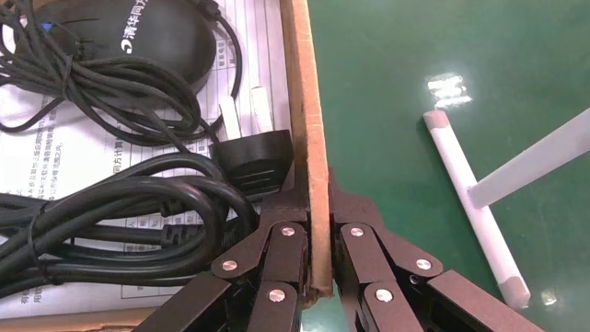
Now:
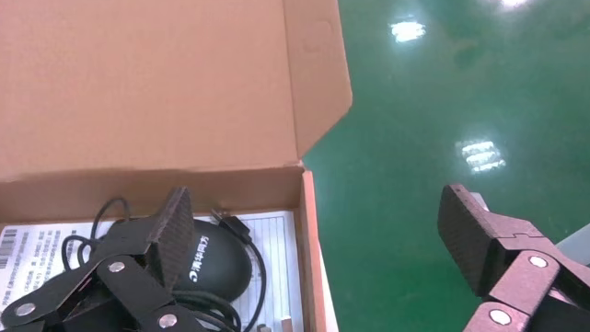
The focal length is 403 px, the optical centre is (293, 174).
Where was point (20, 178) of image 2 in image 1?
out of view
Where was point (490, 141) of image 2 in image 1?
[459, 67]
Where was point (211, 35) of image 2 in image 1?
out of view
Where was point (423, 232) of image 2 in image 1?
[388, 156]
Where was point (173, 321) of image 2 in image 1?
on the gripper
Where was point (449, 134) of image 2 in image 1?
[419, 60]
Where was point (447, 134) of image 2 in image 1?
[417, 60]
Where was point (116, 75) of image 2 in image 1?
out of view
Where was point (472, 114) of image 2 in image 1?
[443, 40]
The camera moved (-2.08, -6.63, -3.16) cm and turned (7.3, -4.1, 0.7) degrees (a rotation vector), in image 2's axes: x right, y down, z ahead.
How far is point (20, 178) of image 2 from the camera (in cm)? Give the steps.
Same point in image 1: out of view, so can't triangulate
Depth: about 26.2 cm
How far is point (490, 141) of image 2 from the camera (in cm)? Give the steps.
Same point in image 1: (459, 67)
Lens distortion: small
Without the rotation = (459, 67) rotated by (-7.3, 4.1, -0.7) degrees = (488, 116)
Parallax in y = 116 - 141 = -25 px
Pixels from centre = 116 - 174 = -58 px
Depth = (focal length * move down - pixels from centre * move ahead) / parallax = (403 * (-6.63) - (-58) * (-3.16)) / (-25) = (-2671.89 - 183.28) / (-25) = -2855.17 / (-25) = 114.2 cm
